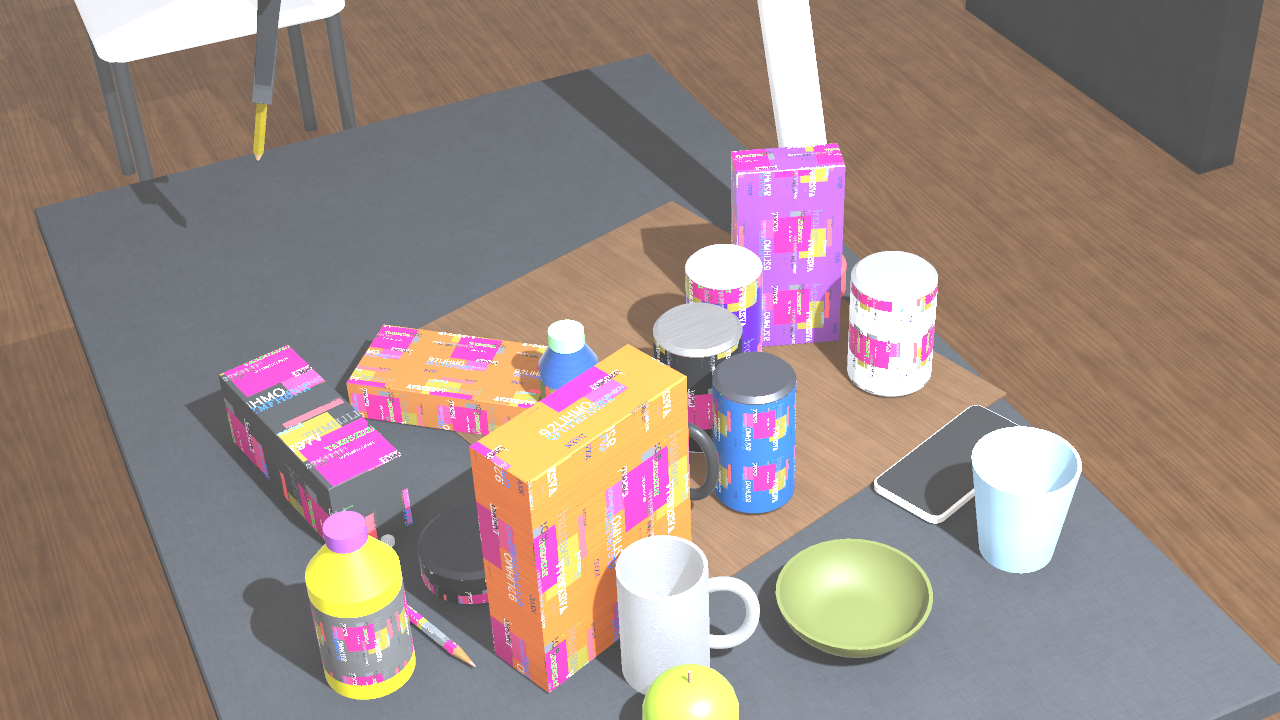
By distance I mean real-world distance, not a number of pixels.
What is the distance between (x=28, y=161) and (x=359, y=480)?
254.0cm

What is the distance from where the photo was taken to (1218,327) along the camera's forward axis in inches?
120.72

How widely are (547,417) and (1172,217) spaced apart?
237.5cm

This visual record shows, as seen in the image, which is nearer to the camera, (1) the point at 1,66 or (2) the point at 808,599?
(2) the point at 808,599

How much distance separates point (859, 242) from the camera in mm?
3316

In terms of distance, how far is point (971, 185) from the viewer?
11.345 ft

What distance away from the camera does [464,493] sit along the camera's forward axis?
149.0 cm

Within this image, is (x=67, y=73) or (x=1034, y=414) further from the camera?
(x=67, y=73)

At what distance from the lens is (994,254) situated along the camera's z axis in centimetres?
326.8

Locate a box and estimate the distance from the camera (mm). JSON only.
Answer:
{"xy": [445, 380], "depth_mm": 1548}

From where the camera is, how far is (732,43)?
396.3 cm

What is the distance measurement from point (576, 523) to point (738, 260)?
37.0 cm

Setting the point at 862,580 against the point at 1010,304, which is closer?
the point at 862,580

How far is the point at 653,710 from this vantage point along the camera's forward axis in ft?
4.033

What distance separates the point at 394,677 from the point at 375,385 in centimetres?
31.9

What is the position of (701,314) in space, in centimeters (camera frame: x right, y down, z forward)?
(5.1, -3.8, 148.9)

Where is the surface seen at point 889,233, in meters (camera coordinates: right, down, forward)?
(0.465, -0.236, 3.336)

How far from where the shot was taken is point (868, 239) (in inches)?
130.81
